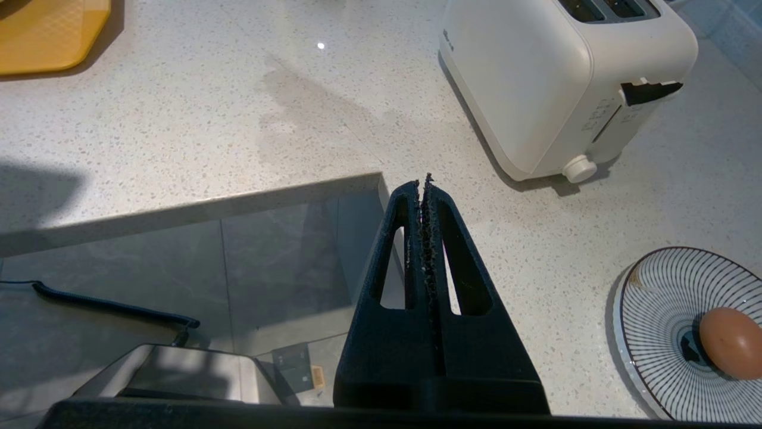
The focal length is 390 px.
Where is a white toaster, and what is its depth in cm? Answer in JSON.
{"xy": [567, 67], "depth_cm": 28.4}
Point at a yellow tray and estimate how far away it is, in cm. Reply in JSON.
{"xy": [49, 27], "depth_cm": 44.2}
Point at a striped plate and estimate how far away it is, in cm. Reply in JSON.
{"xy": [683, 282], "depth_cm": 30.7}
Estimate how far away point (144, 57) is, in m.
0.453
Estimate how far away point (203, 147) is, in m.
0.382
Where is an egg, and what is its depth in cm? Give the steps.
Pixel: (728, 329)
Opposite edges: (730, 308), (730, 375)
Size in the image = 375 - 308 = 67 px
Real size ~ 4.9 cm
Distance = focal length * real size / size in the image = 390 * 4.9 / 67 = 28.5 cm
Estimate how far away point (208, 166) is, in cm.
37.0
